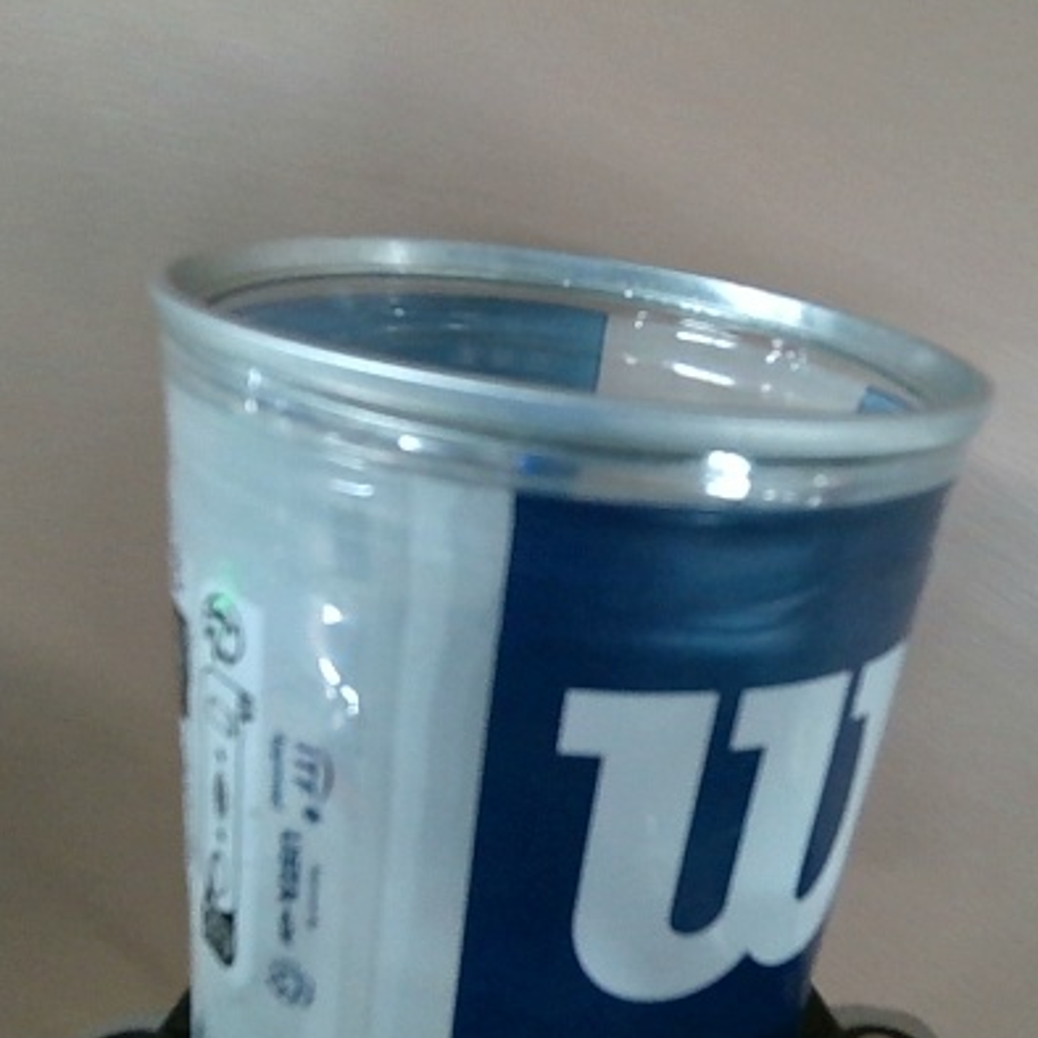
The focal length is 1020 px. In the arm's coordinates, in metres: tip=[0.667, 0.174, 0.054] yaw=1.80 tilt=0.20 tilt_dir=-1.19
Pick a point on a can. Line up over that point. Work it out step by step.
Can: at (573, 796)
Going straight down, the gripper lands at: (569, 815)
Offset right in the image ≈ 0.023 m
Offset up in the image ≈ 0.050 m
Image right, in the arm's axes = (cos(yaw), sin(yaw)) = (cos(1.80), sin(1.80)) = (-0.227, 0.974)
Image up, in the arm's axes = (-sin(yaw), cos(yaw)) = (-0.974, -0.227)
Move = offset right × image right + offset up × image up = 0.023 × (-0.227, 0.974) + 0.050 × (-0.974, -0.227) = (-0.054, 0.011) m
Target = tip + move = (0.667, 0.174) + (-0.054, 0.011) = (0.613, 0.185) m
Length of the move = √((-0.054)² + 0.011²) = 0.055 m
Lined up before the move (within 0.02 m)? 0.055 ≥ 0.02, so no
